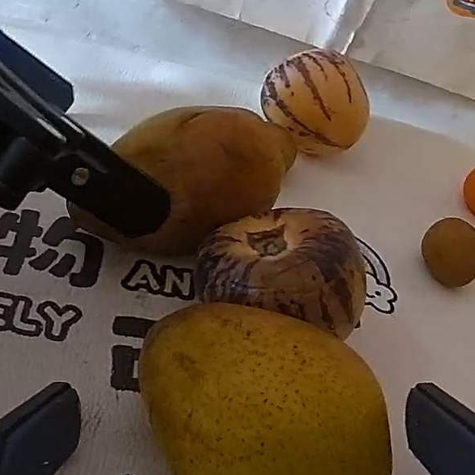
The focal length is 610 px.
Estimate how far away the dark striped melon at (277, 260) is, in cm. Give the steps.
Real size ≈ 5.1 cm
Edge pixels: (205, 241), (367, 284)
Size in the image = √((367 − 205)² + (284 − 241)²) = 168 px
Depth = focal length × real size / size in the image = 610 × 5.1 / 168 = 18.5 cm
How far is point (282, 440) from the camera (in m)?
0.110
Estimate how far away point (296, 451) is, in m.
0.110
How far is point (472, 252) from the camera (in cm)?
24.6
